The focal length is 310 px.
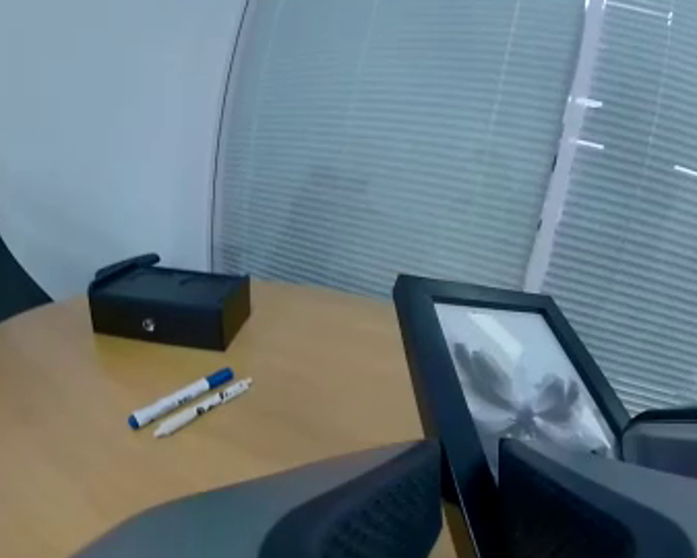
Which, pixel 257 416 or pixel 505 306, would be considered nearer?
pixel 505 306

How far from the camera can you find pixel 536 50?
1.737 feet

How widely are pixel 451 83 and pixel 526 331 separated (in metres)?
0.743

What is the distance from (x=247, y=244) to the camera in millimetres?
1203

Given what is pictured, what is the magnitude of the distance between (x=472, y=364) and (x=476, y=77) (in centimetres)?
75.5

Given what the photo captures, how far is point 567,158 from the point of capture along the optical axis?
532mm

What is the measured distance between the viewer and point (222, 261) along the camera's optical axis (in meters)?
1.325

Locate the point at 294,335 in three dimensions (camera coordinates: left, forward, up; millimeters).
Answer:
(103, 614, -106)

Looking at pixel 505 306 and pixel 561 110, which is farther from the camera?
pixel 561 110

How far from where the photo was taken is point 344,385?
47.1 cm

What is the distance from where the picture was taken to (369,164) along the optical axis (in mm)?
839

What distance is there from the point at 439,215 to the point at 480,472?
0.711 m

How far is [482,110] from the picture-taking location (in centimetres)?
63.3

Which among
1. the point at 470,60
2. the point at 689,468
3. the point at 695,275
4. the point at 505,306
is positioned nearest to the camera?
the point at 689,468

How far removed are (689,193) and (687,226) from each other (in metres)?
0.075

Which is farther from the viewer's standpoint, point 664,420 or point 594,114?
point 594,114

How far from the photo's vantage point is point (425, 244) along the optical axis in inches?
30.78

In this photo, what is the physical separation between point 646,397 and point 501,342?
74.7cm

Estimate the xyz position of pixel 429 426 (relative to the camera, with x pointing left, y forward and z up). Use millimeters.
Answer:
(-27, 109, -56)

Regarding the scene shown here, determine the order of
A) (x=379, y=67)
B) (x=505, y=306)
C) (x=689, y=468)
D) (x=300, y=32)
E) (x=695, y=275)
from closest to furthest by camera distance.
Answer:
(x=689, y=468) → (x=505, y=306) → (x=695, y=275) → (x=379, y=67) → (x=300, y=32)

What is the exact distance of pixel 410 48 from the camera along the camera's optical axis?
0.711 m

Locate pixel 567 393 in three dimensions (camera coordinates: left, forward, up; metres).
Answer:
(-0.098, 0.115, -0.055)

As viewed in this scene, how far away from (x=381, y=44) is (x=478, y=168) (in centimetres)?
45.2
